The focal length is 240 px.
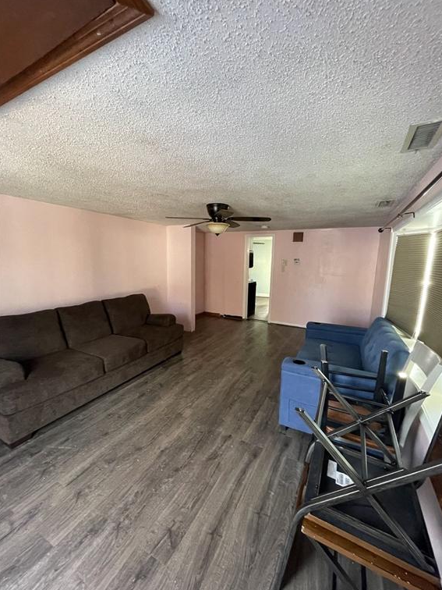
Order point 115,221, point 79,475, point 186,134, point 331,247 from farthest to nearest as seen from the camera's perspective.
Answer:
point 331,247
point 115,221
point 79,475
point 186,134

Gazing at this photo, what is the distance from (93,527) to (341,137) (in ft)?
8.46

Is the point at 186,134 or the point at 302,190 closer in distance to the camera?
the point at 186,134

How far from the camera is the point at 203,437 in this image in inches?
82.6

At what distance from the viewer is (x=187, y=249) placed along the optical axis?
4.75m

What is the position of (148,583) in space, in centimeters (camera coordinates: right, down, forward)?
(-35, 138, 115)

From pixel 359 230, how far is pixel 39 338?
216 inches

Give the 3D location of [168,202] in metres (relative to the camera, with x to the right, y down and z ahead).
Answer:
(-0.61, -1.08, 2.79)

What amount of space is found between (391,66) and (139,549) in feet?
7.87

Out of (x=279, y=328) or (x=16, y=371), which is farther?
(x=279, y=328)

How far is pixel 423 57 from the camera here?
75 cm

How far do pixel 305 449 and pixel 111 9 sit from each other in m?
2.65

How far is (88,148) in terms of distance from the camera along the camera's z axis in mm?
1464

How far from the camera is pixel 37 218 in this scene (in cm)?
291

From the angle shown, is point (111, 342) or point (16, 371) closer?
point (16, 371)

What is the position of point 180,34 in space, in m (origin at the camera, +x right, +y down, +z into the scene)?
(-0.12, -0.76, 0.70)

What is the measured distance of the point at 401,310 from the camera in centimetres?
262

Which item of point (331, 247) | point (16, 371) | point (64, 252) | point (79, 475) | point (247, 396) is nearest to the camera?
point (79, 475)

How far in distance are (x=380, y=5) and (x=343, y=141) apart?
78 centimetres

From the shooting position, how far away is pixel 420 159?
1517 mm

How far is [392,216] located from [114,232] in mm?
4164

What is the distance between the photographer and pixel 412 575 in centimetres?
85

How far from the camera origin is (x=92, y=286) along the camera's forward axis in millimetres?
3621
